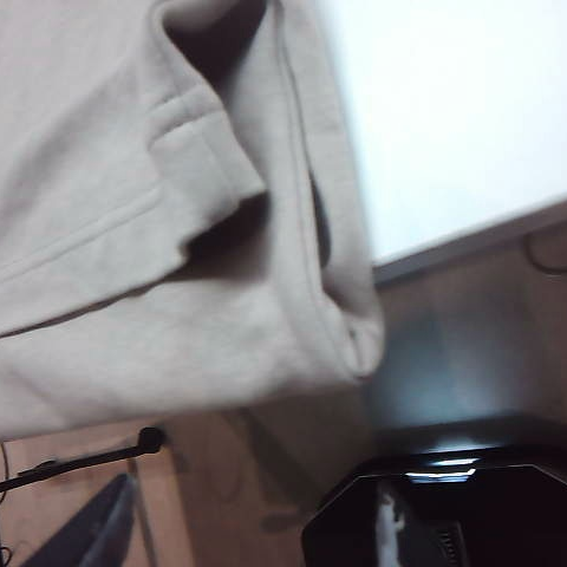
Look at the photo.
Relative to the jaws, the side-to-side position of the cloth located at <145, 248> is 4 centimetres left.
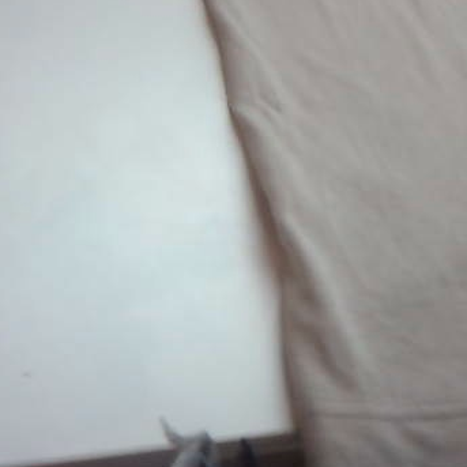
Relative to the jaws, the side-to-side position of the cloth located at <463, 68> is 11 centimetres right.
